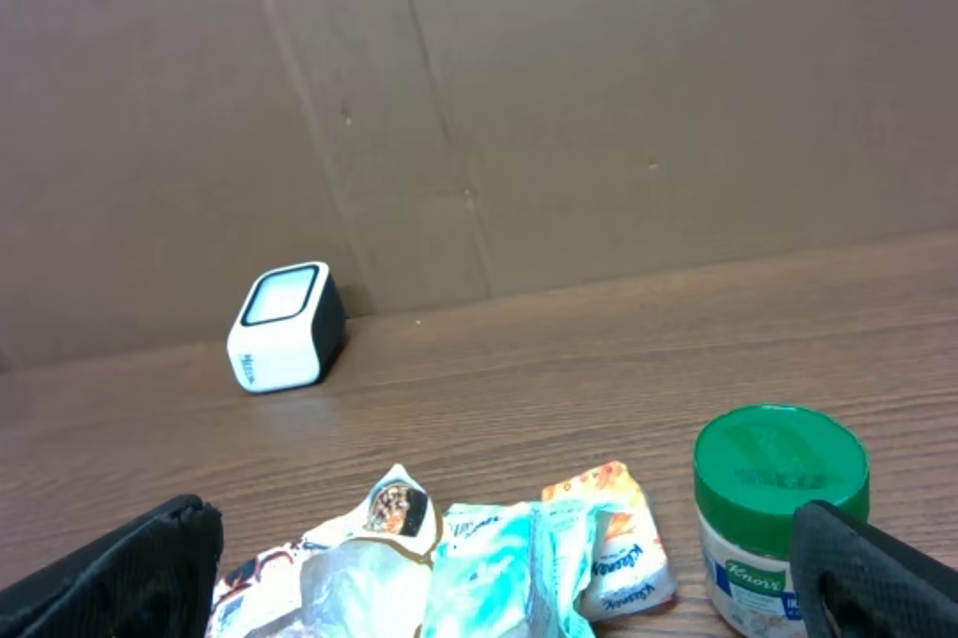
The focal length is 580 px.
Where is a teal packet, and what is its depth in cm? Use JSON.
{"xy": [515, 550], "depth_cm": 23.1}
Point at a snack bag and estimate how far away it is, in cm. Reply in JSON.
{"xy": [634, 583], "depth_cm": 26.4}
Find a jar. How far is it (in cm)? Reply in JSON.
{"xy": [779, 458], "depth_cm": 22.8}
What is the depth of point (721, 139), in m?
0.551
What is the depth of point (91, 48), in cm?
60.8
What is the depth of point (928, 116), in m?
0.514
